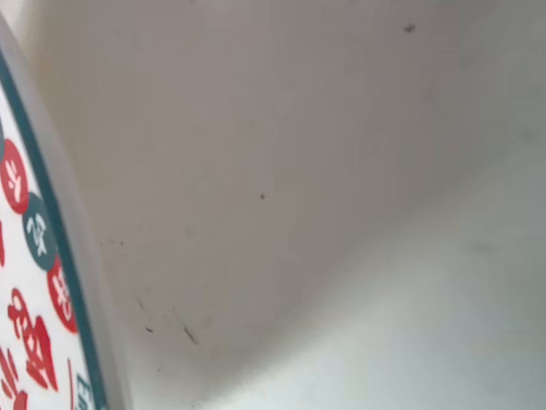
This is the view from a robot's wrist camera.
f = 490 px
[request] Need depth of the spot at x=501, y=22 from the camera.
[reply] 5.3 inches
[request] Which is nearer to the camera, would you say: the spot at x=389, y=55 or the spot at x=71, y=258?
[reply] the spot at x=71, y=258
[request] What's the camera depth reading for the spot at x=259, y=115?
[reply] 6.8 inches
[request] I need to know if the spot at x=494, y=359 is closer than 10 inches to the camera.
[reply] yep
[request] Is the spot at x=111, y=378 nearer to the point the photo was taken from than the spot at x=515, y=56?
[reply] yep
